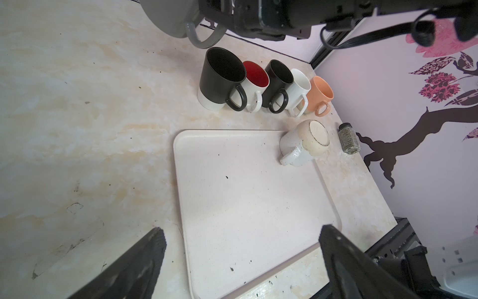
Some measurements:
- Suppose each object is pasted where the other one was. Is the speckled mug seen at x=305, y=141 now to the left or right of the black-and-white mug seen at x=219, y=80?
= left
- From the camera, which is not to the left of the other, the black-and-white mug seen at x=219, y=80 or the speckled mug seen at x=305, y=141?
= the speckled mug
